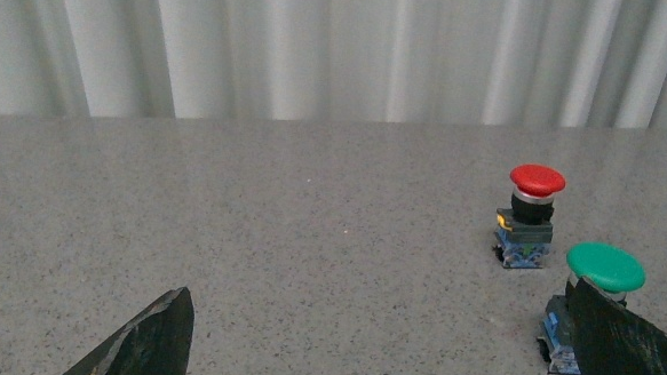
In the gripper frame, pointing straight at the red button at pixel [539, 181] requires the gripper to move down.
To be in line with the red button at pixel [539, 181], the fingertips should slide 14.0 cm to the right.
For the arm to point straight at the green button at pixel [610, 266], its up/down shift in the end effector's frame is 8.7 cm down.
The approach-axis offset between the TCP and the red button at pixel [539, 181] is 21.2 cm.
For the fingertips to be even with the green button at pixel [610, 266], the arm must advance 11.7 cm.
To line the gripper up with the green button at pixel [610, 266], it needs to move 14.2 cm to the right.
